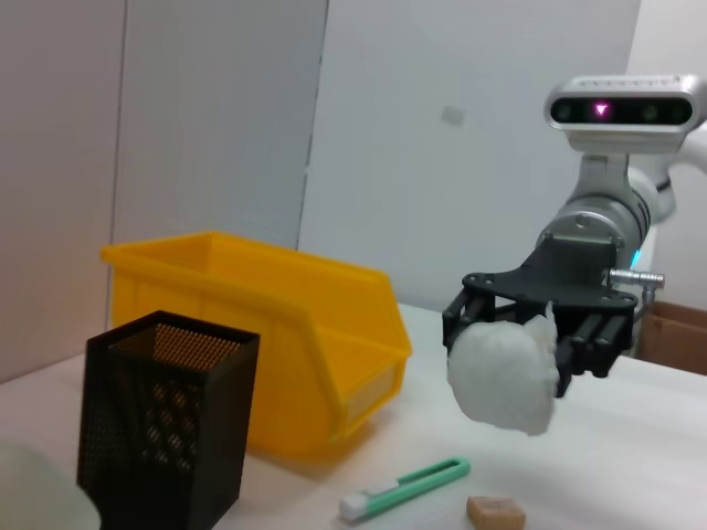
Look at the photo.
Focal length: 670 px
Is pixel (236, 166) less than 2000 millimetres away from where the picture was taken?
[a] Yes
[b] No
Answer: [a]
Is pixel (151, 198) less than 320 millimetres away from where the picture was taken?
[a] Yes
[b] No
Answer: [b]
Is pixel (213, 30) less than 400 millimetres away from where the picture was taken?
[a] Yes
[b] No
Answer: [b]
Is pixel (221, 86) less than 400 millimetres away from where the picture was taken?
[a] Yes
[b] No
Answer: [b]
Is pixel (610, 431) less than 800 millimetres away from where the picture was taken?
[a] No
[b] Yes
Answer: [b]
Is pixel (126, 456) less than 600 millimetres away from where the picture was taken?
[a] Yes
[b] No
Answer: [a]
